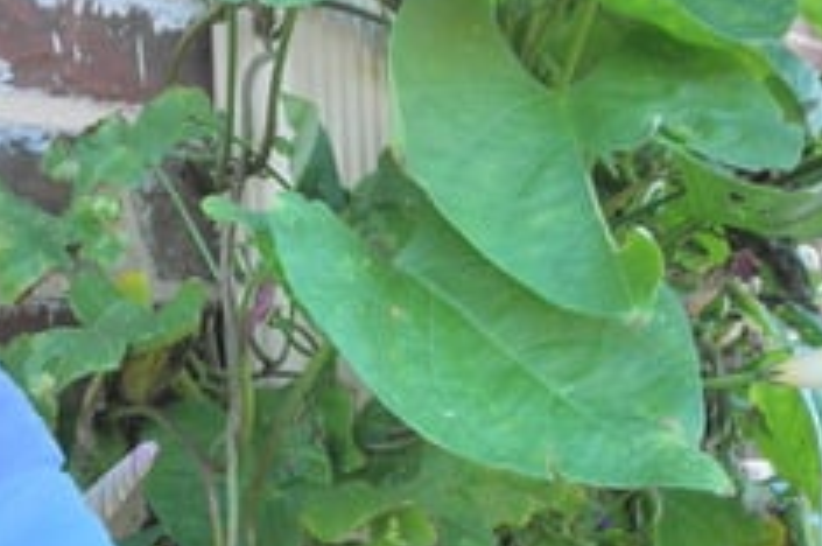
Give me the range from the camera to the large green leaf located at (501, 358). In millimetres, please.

488mm.

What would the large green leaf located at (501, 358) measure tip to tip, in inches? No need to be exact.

5in.

